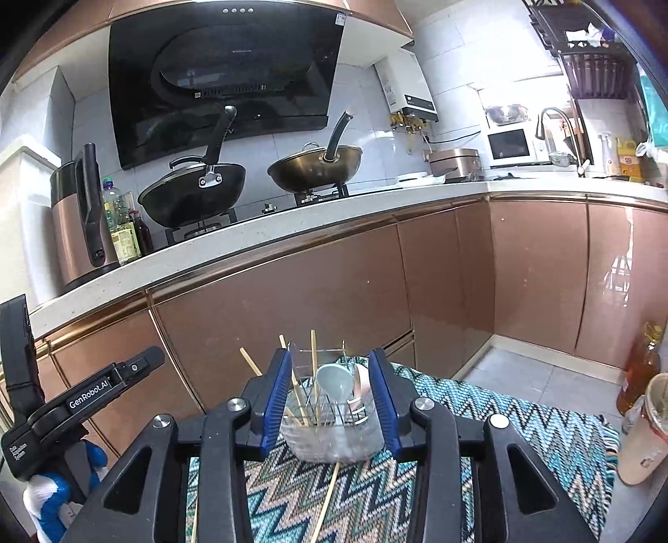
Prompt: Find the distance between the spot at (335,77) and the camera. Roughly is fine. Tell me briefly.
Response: Roughly 104 cm.

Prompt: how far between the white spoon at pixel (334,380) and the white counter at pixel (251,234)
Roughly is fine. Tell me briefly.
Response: Best guess: 28 cm.

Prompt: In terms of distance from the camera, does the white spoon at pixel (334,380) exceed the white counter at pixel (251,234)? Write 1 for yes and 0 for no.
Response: 0

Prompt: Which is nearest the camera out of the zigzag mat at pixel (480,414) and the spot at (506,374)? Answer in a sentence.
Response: The zigzag mat at pixel (480,414) sits closer.

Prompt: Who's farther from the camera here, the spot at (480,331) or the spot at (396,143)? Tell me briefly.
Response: The spot at (396,143).

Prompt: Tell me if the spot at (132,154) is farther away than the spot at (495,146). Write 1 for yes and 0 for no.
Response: 0

